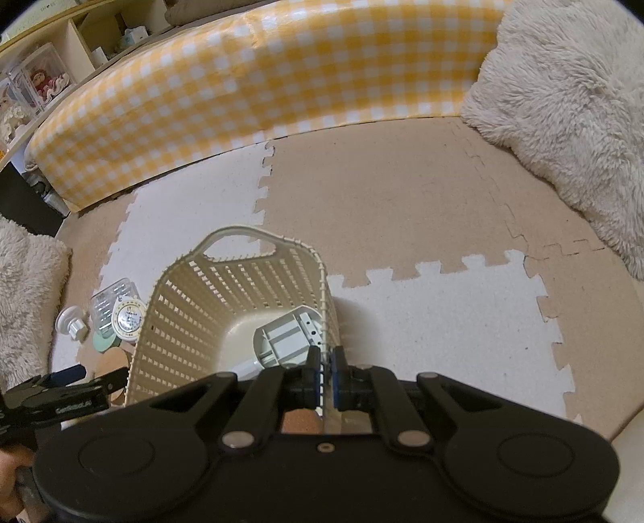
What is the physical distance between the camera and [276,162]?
41.4 centimetres

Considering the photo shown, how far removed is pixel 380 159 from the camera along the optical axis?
0.371 meters

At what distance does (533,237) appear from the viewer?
265 millimetres

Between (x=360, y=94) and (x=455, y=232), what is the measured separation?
0.864ft

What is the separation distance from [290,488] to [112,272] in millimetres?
471

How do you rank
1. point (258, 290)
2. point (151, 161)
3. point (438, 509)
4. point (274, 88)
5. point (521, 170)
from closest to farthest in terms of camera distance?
point (438, 509) → point (258, 290) → point (521, 170) → point (274, 88) → point (151, 161)

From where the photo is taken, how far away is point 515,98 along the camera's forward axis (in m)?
0.264

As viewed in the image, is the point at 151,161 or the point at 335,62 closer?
the point at 335,62

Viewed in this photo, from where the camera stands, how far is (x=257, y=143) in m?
0.455

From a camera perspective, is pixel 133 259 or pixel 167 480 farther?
pixel 133 259

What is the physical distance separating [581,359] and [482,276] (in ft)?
0.426

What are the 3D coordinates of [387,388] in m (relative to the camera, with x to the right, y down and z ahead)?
(0.016, 0.030, 0.078)

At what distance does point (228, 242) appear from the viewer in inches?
13.64

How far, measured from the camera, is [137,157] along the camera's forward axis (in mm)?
435

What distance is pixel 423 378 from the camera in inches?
3.29

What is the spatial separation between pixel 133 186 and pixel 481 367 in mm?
653

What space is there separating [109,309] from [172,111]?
307mm

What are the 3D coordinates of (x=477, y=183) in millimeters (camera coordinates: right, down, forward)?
(179, -116, 319)

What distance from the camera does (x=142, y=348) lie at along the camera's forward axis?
179 mm

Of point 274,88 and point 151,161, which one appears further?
point 151,161

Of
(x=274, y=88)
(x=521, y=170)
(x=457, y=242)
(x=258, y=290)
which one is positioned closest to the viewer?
(x=258, y=290)

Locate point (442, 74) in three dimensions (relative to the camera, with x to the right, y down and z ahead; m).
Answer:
(0.169, -0.305, 0.348)

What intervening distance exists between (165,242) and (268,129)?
0.239m
